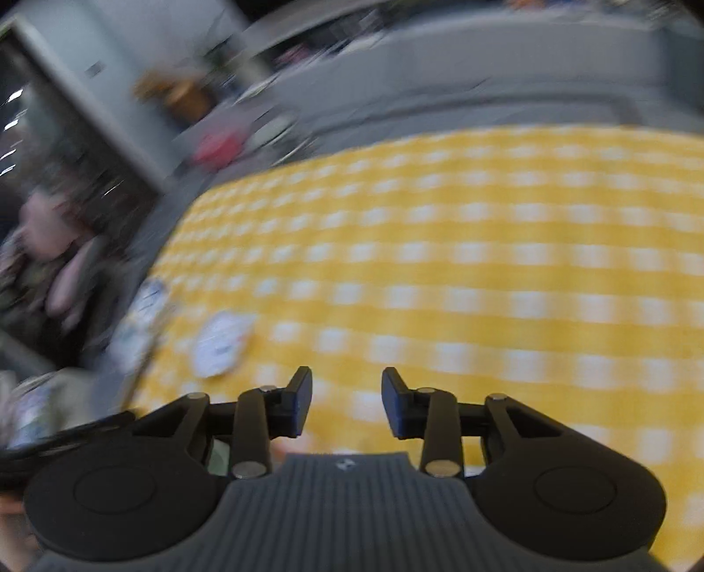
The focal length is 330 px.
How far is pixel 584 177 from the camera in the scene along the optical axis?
0.286m

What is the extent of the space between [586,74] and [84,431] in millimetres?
1810

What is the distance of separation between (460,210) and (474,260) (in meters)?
0.072

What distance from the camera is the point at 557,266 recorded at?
259 millimetres

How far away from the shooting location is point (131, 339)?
47.8cm

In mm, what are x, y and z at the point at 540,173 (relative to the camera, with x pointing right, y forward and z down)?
(225, 319, -144)

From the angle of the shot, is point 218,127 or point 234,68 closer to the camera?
point 234,68

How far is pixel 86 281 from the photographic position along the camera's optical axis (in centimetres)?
123.7

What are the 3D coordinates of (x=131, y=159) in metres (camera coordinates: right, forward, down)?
(-1.701, 2.009, -1.079)

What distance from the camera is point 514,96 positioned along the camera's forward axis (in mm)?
1045

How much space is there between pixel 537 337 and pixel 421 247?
0.155 m

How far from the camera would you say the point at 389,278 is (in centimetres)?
33.9

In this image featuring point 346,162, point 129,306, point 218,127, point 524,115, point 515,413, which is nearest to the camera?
point 515,413

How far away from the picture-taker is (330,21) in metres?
1.296

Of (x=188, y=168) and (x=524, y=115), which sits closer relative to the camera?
(x=524, y=115)

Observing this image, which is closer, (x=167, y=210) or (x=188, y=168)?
(x=167, y=210)

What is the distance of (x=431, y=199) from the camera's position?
0.371 metres

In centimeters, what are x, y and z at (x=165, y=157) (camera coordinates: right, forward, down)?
(-148.1, 220.7, -112.7)

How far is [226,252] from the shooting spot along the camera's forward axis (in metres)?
0.512

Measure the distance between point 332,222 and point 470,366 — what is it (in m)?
0.263

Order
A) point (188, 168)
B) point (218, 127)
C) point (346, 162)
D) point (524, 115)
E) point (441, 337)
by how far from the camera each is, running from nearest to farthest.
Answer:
point (441, 337)
point (346, 162)
point (524, 115)
point (218, 127)
point (188, 168)

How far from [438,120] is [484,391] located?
1.227 meters

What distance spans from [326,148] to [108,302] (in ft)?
4.964
